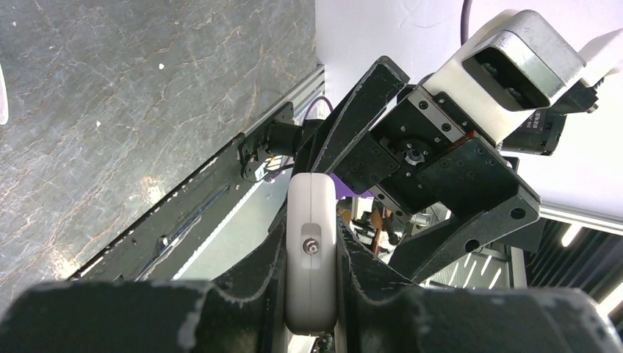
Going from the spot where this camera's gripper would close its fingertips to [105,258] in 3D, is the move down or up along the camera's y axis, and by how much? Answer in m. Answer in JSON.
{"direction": "down", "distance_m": 0.071}

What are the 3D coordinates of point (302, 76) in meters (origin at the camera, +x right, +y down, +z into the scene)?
(-0.032, -0.229, 0.720)

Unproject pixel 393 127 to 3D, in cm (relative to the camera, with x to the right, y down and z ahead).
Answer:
(5.0, -3.2, 20.6)

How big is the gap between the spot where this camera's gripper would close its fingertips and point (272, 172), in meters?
0.534

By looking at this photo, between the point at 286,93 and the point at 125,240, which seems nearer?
the point at 125,240

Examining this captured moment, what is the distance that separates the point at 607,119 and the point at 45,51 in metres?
0.927

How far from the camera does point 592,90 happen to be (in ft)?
0.499

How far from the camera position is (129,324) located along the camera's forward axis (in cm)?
3.2

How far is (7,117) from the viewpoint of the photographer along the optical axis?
233mm

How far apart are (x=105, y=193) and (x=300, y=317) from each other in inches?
12.60

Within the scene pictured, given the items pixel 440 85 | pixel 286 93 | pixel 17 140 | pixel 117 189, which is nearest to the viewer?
pixel 440 85

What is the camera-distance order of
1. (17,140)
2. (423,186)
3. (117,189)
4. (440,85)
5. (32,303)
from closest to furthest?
(32,303)
(440,85)
(423,186)
(17,140)
(117,189)

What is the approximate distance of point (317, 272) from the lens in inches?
3.88

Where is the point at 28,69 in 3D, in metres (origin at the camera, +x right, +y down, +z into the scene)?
(-0.225, -0.084, 0.244)

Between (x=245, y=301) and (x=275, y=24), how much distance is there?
59.8 centimetres

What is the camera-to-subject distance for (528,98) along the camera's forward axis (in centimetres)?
15.9

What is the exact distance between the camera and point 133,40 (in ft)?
1.048

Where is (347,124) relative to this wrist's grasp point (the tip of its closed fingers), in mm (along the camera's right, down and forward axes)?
(21, -50, 38)

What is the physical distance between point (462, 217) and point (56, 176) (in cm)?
33.9

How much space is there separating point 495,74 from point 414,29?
0.607 m

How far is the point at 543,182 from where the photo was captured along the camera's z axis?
79.4 centimetres

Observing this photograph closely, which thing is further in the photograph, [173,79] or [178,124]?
[178,124]

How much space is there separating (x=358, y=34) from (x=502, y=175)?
0.645 m

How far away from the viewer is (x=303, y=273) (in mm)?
99

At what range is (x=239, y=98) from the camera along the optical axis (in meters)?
0.515

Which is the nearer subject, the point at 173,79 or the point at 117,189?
the point at 117,189

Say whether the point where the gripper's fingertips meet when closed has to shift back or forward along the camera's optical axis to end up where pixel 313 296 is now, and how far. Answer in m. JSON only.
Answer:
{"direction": "back", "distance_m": 0.052}
